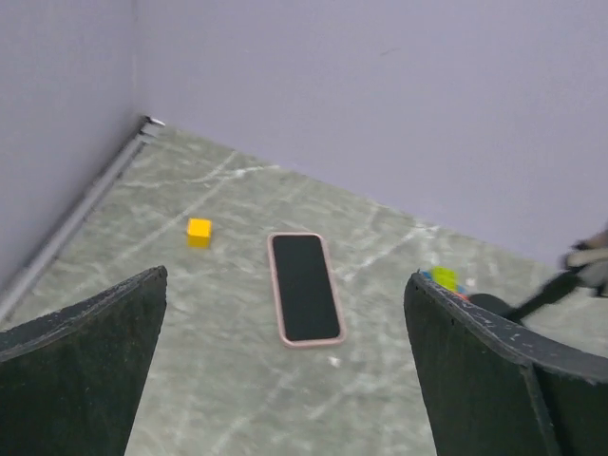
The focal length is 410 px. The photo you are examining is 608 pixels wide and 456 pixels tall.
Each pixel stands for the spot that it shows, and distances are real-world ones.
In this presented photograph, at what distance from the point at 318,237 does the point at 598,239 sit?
1.007 feet

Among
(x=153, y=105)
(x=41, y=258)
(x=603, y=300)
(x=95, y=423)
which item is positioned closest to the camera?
(x=95, y=423)

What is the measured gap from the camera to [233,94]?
0.560 m

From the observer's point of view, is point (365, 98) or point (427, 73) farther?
point (365, 98)

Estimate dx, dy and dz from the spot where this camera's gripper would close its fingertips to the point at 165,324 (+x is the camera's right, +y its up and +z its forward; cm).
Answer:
(-14.0, -8.4, 28.5)

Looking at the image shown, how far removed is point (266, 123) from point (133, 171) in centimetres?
19.3

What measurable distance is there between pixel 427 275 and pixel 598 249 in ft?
0.726

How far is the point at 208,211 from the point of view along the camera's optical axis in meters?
0.541

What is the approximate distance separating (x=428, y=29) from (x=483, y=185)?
9.30 inches

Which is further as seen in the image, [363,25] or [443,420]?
[363,25]

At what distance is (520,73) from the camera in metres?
0.454

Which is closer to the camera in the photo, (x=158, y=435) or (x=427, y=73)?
(x=158, y=435)

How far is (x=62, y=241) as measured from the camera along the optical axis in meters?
0.458

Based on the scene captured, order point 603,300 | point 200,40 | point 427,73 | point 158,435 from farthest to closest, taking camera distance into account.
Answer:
1. point 603,300
2. point 200,40
3. point 427,73
4. point 158,435

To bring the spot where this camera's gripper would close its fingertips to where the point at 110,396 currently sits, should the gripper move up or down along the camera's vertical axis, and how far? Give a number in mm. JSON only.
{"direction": "down", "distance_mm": 26}

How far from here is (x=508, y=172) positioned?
0.551 meters

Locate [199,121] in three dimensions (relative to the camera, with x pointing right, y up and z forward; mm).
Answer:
(-156, 158, 606)

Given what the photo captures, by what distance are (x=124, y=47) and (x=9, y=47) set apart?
0.195 m

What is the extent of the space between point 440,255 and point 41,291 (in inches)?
20.09

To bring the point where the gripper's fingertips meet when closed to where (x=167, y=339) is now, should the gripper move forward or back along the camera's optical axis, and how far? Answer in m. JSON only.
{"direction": "forward", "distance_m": 0.276}

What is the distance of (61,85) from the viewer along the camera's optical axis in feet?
1.316

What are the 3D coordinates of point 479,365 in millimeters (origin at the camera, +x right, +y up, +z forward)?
(37, -29, 87)

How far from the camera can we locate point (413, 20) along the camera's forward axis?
1.441ft

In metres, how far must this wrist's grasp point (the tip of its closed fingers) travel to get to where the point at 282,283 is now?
0.349

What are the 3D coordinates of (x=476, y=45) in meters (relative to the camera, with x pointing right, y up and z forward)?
(0.187, 0.198, 0.443)

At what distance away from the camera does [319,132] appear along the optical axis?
1.882 feet

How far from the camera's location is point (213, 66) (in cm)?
53.7
